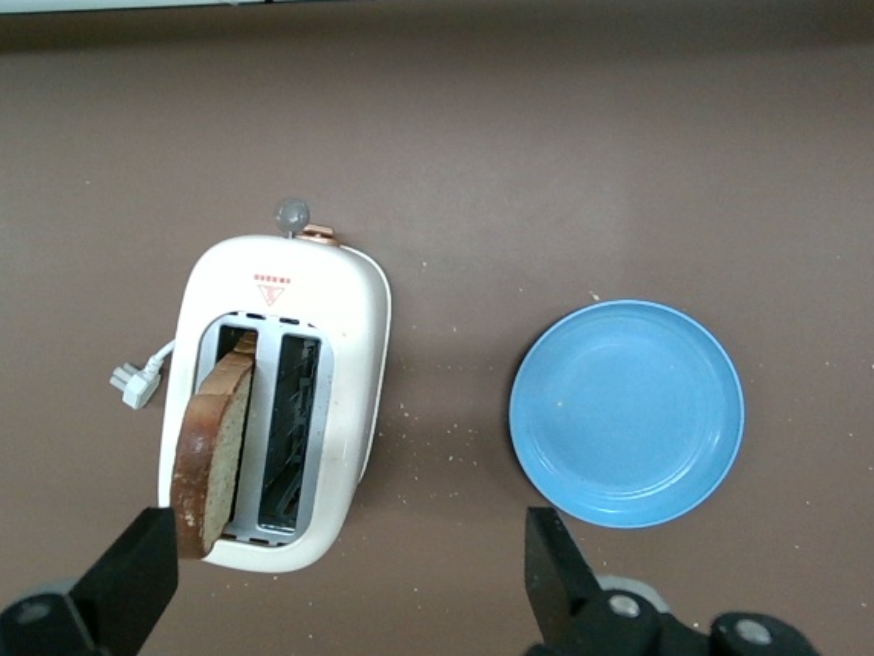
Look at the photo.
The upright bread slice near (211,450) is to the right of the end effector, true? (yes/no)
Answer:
No.
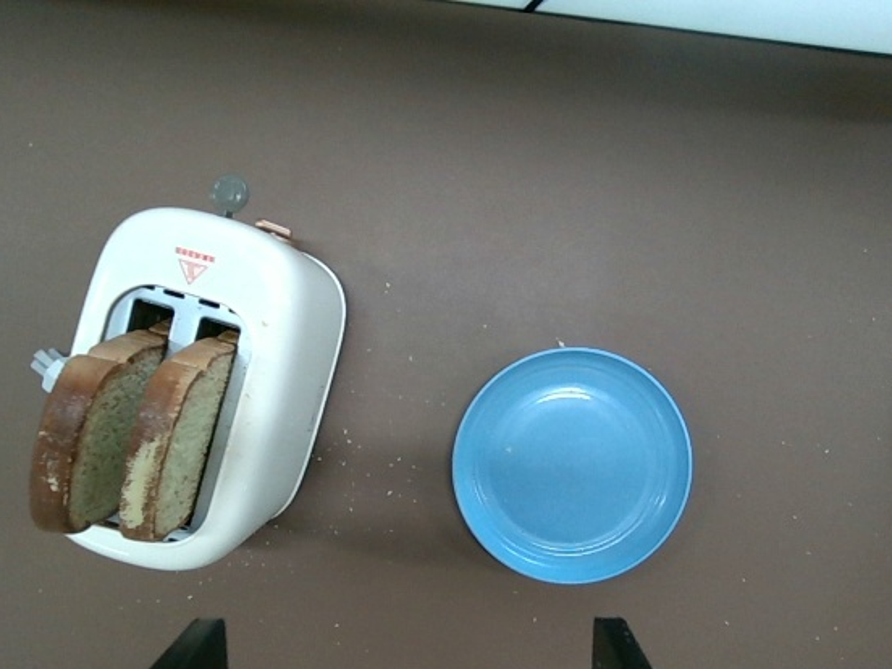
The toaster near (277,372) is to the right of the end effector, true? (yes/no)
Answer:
No.
